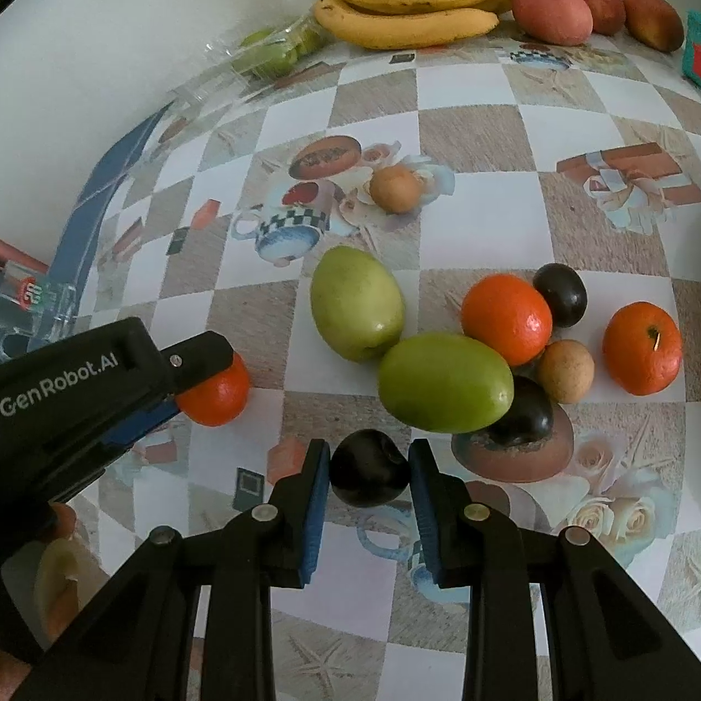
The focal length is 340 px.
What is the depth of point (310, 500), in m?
0.083
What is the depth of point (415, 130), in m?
0.173
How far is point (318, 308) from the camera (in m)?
0.135
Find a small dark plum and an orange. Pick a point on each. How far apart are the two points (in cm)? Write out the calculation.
Small dark plum: at (368, 470), depth ≈ 10.5 cm
Orange: at (506, 315), depth ≈ 10.9 cm
Difference across the image ≈ 6.9 cm
Depth difference = 10.9 − 10.5 = 0.4 cm
Total distance = √(difference across the image² + depth difference²) = √(6.9² + 0.4²) = 6.9 cm
